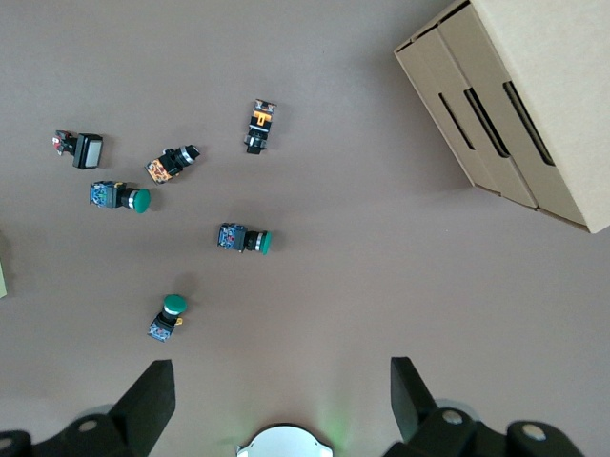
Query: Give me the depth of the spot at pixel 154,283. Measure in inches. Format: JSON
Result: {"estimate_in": 24.4}
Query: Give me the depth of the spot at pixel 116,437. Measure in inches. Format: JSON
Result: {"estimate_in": 3.9}
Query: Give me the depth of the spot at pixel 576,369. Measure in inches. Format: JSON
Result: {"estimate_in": 27.1}
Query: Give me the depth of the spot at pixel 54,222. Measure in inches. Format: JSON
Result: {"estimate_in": 23.0}
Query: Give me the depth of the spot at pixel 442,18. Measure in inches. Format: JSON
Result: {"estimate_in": 13.4}
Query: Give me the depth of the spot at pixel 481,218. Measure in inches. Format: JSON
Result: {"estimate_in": 23.5}
